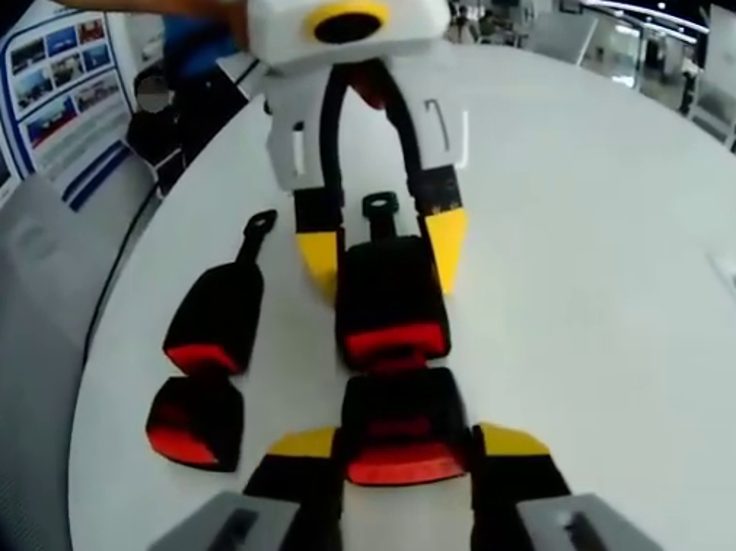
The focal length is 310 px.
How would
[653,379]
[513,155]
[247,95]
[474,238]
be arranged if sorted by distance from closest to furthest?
[653,379], [474,238], [513,155], [247,95]

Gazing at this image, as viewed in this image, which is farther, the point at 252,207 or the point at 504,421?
the point at 252,207

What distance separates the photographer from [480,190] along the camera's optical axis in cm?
23.5

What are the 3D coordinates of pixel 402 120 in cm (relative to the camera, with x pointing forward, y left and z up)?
(13.0, -1.5, 7.3)

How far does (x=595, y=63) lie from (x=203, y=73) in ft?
17.628

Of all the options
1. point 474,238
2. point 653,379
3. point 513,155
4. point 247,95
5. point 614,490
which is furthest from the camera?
point 247,95

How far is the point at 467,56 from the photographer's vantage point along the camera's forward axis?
0.829 m

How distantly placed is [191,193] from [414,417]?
0.401 m

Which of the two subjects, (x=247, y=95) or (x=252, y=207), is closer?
(x=252, y=207)

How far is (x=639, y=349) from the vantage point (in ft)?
0.384

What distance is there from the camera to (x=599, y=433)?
9.7cm

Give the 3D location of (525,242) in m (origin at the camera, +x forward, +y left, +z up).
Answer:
(0.187, -0.105, 0.023)

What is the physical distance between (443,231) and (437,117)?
0.056 meters

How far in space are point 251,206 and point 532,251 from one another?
0.831 ft

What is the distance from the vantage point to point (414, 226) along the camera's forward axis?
0.215 metres

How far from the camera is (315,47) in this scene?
90 mm

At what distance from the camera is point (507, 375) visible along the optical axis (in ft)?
0.428

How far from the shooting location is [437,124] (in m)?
0.127

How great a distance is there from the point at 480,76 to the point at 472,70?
83mm

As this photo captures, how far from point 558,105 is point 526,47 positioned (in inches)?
47.13

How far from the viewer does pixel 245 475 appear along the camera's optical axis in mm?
118

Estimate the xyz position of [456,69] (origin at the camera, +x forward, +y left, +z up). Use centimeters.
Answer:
(63.9, -21.1, 53.6)

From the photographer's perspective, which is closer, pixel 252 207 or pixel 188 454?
pixel 188 454
